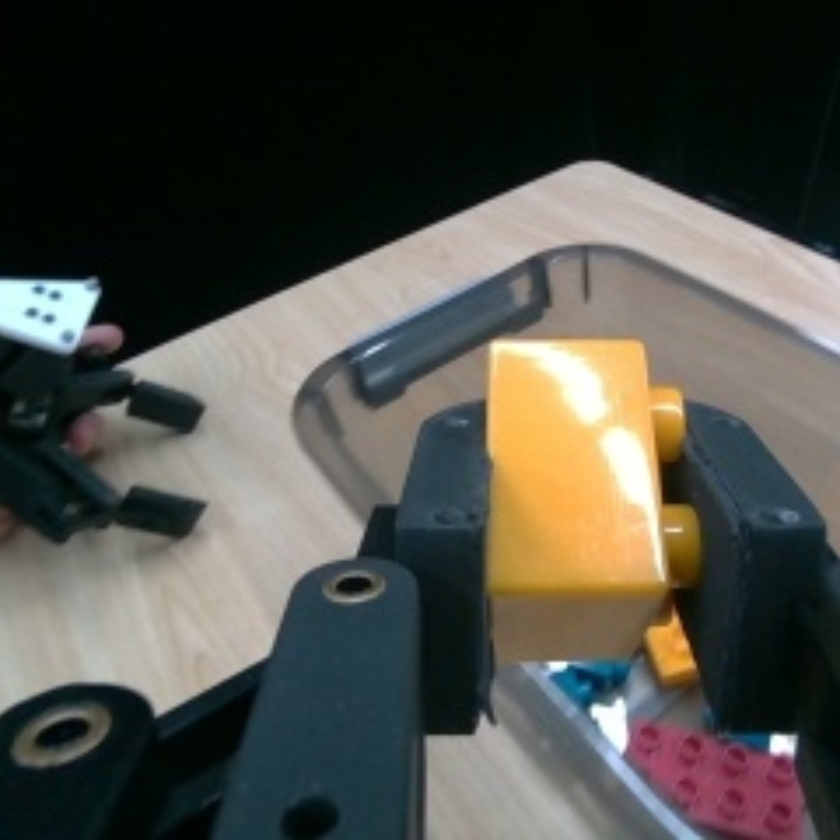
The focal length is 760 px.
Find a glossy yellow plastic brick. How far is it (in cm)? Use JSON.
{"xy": [575, 558], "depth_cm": 8.6}
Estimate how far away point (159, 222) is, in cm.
98.7
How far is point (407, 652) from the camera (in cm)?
6.1
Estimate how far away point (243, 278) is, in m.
1.101
